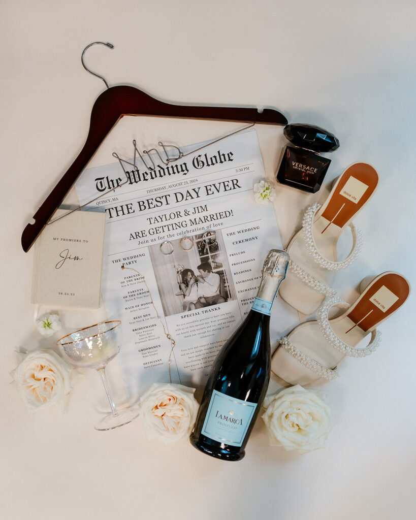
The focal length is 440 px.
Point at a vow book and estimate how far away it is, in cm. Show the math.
Location: (69, 260)
Endpoints: (59, 306), (82, 212)
Size in pixels = √((82 - 59)² + (306 - 212)²) = 97 px
Actual size ≈ 14.9 cm
Depth = focal length · actual size / size in pixels = 440 · 14.9 / 97 = 67.6 cm
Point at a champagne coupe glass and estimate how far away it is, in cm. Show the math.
Location: (97, 358)
Endpoints: (87, 327), (119, 425)
Size in pixels = √((119 - 87)² + (425 - 327)²) = 103 px
Actual size ≈ 14.7 cm
Depth = focal length · actual size / size in pixels = 440 · 14.7 / 103 = 62.8 cm
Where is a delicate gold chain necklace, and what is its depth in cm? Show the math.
Location: (158, 319)
Endpoints: (123, 263), (171, 382)
Size in pixels = √((171 - 123)² + (382 - 263)²) = 128 px
Actual size ≈ 19.7 cm
Depth = focal length · actual size / size in pixels = 440 · 19.7 / 128 = 67.7 cm
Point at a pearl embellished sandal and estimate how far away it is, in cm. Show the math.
Location: (325, 239)
Endpoints: (292, 306), (364, 163)
Size in pixels = √((364 - 292)² + (306 - 163)²) = 160 px
Actual size ≈ 24.6 cm
Depth = focal length · actual size / size in pixels = 440 · 24.6 / 160 = 67.7 cm
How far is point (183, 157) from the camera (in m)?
0.673
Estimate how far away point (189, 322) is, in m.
0.672
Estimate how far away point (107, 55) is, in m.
0.673
